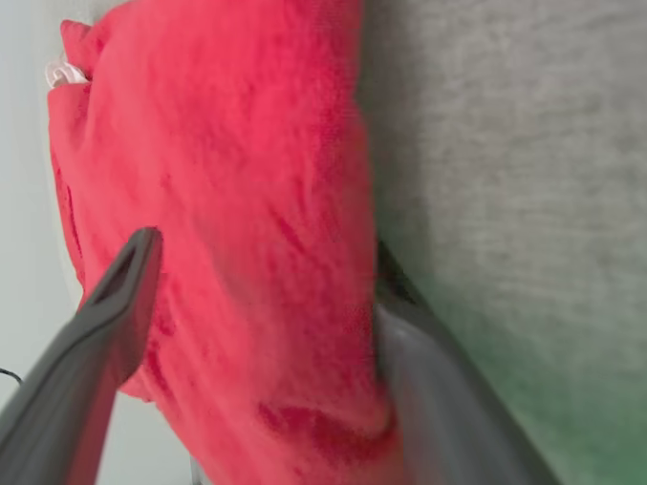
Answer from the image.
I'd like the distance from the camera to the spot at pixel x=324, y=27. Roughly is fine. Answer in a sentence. Looking through the camera, the spot at pixel x=324, y=27 is about 8 cm away.
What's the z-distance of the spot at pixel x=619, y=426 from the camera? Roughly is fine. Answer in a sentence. The camera is separated from the spot at pixel x=619, y=426 by 7 cm.
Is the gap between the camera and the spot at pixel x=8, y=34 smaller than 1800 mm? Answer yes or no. yes
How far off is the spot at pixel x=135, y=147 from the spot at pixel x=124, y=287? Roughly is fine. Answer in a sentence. From the spot at pixel x=124, y=287 to the spot at pixel x=135, y=147 it is 7 cm.
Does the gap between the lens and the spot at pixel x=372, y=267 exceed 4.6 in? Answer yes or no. no
